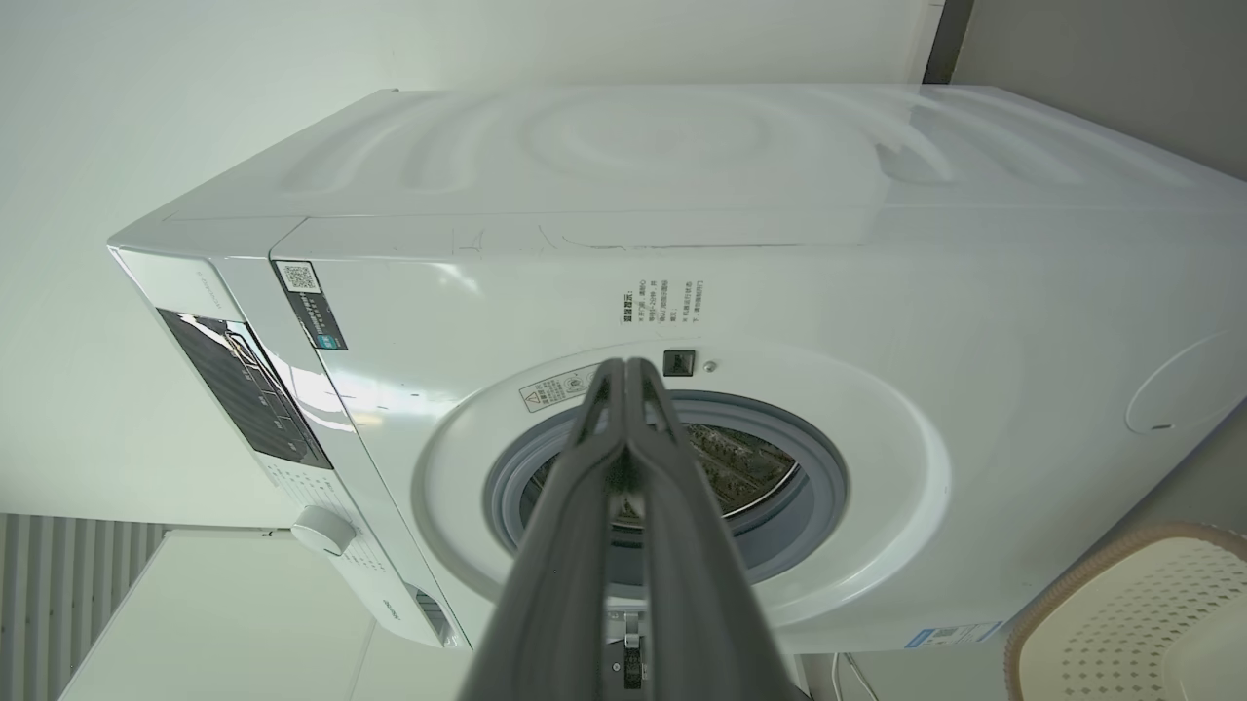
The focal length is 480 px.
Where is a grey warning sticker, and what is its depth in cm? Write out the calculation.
Pixel: (660, 300)
Edges: (623, 300), (704, 302)
Size in the image = √((704 − 623)² + (302 − 300)²) = 81 px
Real size ≈ 4.9 cm
Depth = focal length × real size ÷ size in the image = 480 × 4.9 ÷ 81 = 29.0 cm
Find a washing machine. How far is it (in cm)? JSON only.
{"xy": [920, 271], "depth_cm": 27.7}
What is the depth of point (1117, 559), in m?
0.345
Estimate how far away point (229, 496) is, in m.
1.325
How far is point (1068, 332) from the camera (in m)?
0.306
